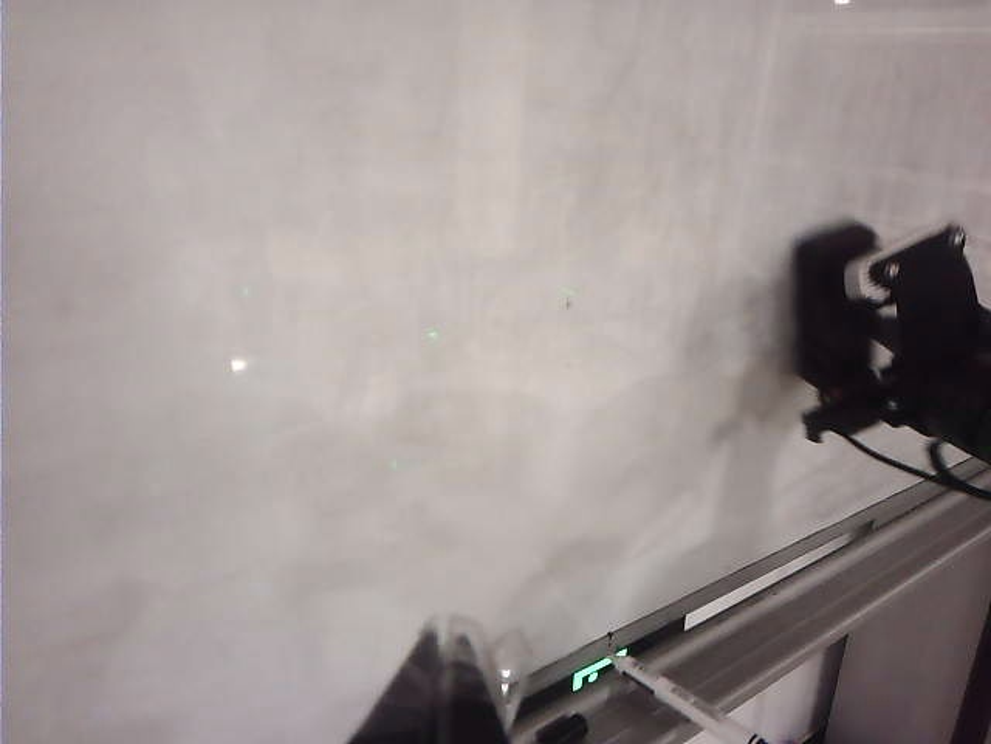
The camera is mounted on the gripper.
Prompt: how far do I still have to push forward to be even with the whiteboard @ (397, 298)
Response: 248 mm

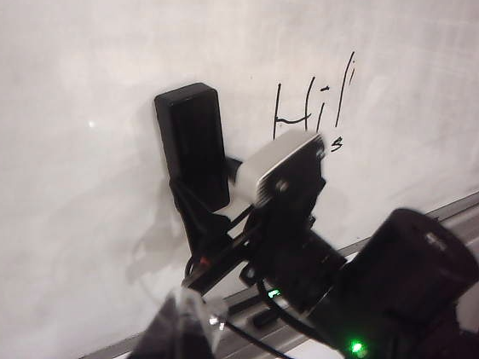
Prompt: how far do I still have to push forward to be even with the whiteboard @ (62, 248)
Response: 195 mm

